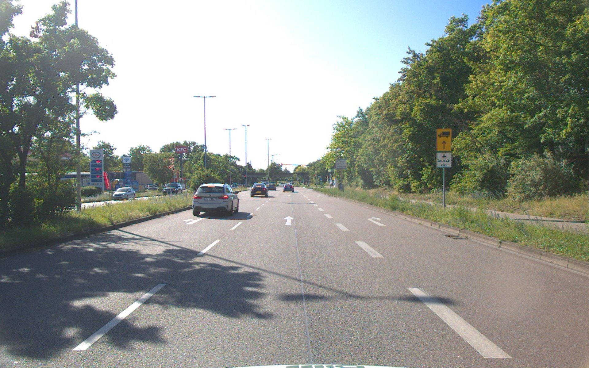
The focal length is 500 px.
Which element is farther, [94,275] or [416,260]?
[416,260]

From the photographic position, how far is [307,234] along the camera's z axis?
50.1ft

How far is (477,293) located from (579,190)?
16.2m

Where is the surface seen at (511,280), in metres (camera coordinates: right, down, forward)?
(3.47, 1.54, 8.07)

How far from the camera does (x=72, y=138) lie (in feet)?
58.1

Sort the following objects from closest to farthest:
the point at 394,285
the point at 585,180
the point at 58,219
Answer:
1. the point at 394,285
2. the point at 58,219
3. the point at 585,180

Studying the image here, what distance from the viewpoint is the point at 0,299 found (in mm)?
6582

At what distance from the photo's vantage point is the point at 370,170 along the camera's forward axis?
63362mm

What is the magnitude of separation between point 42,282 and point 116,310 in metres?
2.39

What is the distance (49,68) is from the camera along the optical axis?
1357cm

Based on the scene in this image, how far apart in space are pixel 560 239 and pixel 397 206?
1499 centimetres

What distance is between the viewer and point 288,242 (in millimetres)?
13014

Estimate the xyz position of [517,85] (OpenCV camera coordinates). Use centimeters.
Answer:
(1148, -479, 2613)

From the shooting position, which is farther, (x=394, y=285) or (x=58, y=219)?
(x=58, y=219)

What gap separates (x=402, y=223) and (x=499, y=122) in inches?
388

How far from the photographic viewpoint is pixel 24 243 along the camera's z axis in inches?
440

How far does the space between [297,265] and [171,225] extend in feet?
32.4

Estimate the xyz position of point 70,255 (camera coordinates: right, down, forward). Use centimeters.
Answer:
(-489, 152, 1057)

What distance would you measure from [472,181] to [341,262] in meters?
19.2

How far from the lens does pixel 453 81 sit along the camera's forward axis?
1433 inches

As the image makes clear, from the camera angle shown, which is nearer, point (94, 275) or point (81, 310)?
point (81, 310)

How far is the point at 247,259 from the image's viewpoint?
10.0 metres

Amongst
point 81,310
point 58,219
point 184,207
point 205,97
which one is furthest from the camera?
point 205,97
